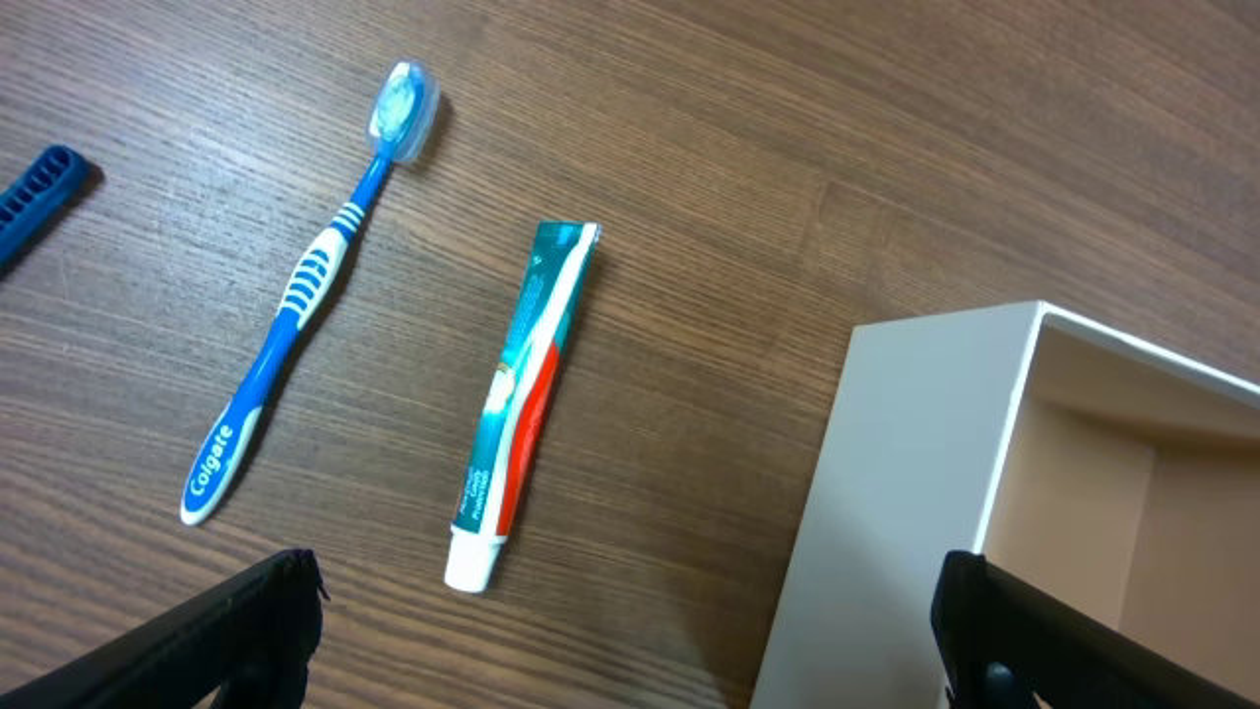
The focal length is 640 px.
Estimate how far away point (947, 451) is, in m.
0.204
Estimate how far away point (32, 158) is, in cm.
22.2
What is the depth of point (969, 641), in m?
0.086
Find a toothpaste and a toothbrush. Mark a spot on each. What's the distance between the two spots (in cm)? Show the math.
Toothpaste: at (514, 412), depth: about 23.4 cm
Toothbrush: at (404, 109), depth: about 22.9 cm
Difference across the image: about 11.6 cm
Depth difference = 23.4 - 22.9 = 0.5 cm
Distance = sqrt(difference across the image^2 + depth difference^2) = sqrt(11.6^2 + 0.5^2) = 11.6 cm
